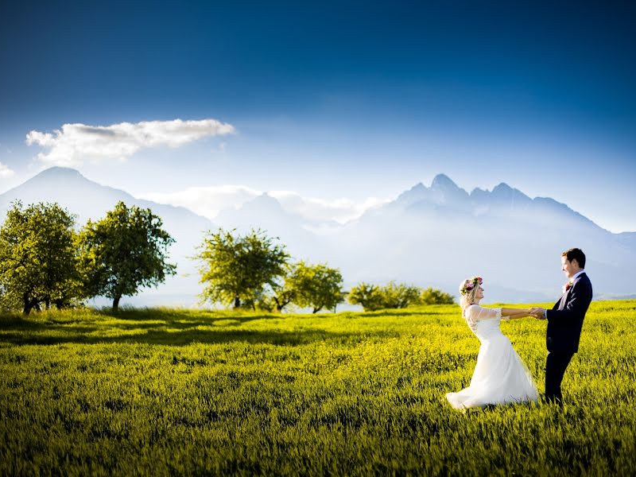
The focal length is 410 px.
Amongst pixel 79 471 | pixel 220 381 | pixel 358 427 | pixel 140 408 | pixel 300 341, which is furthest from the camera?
pixel 300 341

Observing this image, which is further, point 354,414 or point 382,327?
point 382,327

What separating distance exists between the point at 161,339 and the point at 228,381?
35.2ft

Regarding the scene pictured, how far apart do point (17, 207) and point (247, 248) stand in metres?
25.8

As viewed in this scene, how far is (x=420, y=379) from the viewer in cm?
1088

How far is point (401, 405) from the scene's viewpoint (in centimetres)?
848

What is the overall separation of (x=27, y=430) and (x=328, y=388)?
6.38 metres

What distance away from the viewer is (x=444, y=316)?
98.4 feet

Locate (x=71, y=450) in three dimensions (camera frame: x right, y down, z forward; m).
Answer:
(-4.12, 3.54, 6.88)

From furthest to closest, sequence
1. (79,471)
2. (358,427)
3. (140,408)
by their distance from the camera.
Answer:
(140,408)
(358,427)
(79,471)

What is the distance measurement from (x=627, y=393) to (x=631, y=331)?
11509 millimetres

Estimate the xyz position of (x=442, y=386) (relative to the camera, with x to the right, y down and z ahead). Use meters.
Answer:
(3.06, 3.65, 9.92)

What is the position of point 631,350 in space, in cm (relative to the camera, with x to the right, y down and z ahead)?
(1022, 364, 1300)

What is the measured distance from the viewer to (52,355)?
648 inches

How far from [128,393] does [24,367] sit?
6297mm

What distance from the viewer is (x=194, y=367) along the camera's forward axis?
1396 centimetres

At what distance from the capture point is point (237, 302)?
54.6 m

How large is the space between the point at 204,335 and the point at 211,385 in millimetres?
11215

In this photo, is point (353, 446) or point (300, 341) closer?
point (353, 446)

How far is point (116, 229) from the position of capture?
40.3m

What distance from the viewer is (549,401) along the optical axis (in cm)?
745

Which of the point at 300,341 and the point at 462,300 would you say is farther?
the point at 300,341

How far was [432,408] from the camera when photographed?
26.4 ft
